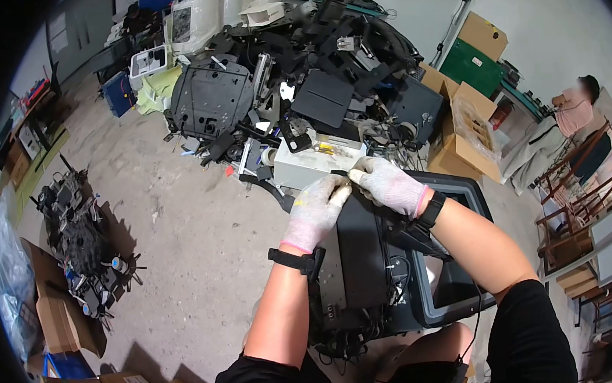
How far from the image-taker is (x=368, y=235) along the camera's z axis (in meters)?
0.430

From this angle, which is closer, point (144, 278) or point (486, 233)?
point (486, 233)

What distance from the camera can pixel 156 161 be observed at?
4.026 ft

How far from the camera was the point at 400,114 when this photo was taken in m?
1.450

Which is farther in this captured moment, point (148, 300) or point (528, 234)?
point (528, 234)

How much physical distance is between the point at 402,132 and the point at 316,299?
1183 mm

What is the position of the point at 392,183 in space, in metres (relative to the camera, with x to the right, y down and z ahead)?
(0.128, -0.013, 0.321)

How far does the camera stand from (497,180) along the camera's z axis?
92.4 cm

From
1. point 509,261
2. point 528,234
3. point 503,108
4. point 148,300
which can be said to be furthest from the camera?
point 503,108

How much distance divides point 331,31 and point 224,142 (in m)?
0.900

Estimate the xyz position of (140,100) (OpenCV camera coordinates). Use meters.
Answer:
(-1.470, -0.830, 1.469)

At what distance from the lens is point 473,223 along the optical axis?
26.4 centimetres

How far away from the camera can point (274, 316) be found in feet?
1.022

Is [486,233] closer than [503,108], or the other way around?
[486,233]

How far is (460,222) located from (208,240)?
3.301 feet

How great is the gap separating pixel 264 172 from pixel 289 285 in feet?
2.945

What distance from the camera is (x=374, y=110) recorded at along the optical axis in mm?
1430

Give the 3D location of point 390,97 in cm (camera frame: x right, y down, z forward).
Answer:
(58.7, -69.2, 144.4)

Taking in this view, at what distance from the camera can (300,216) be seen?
14.73 inches

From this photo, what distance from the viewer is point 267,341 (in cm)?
28.8

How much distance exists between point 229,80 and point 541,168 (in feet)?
8.283

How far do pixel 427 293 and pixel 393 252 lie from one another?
0.385 ft

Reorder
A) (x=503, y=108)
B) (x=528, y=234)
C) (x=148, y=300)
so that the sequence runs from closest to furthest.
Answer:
(x=148, y=300), (x=528, y=234), (x=503, y=108)
